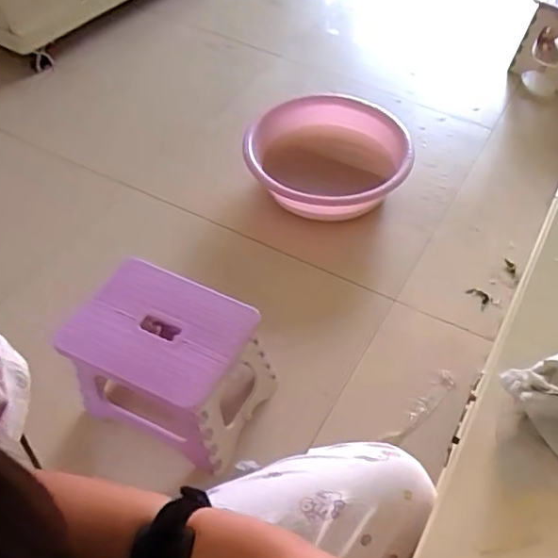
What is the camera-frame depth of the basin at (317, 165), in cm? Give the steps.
Edge pixels: (243, 156), (414, 156)
Physical span across the view ≈ 36.0 cm
Span in pixels = 414 - 243 = 171 px
Focal length ≈ 570 px
Depth = focal length × physical span / span in pixels = 570 × 36.0 / 171 = 120.0 cm
